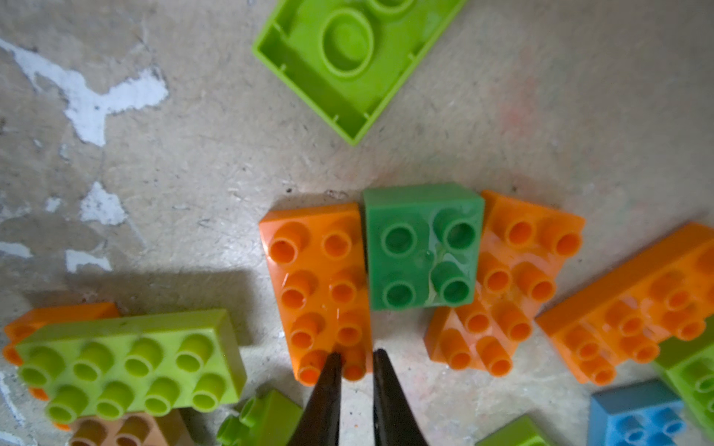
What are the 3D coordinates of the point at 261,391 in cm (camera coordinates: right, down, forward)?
(-4.3, 7.2, 11.4)

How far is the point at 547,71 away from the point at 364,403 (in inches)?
5.49

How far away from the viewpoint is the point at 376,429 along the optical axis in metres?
0.10

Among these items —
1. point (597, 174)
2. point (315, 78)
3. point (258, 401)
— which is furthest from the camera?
point (258, 401)

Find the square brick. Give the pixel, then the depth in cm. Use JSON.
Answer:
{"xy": [422, 247], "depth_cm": 7.0}

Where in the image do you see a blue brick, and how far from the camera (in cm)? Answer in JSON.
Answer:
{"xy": [637, 416], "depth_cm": 11.2}

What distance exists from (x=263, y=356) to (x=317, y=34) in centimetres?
11.1

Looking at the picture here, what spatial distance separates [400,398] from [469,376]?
0.06 meters

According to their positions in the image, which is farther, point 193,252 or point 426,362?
point 426,362

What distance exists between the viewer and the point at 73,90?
7.2 centimetres

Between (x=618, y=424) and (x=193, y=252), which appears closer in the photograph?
(x=193, y=252)

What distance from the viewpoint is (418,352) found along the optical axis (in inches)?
4.29

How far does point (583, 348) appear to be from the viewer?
3.72 inches

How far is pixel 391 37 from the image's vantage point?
0.200 feet

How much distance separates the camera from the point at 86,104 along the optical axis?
7.4 cm

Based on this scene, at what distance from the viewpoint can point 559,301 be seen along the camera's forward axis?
10.2 cm

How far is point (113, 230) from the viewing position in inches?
3.41

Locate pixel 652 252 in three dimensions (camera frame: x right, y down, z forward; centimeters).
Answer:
(10.9, 1.1, 9.2)

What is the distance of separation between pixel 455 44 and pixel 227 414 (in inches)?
6.54
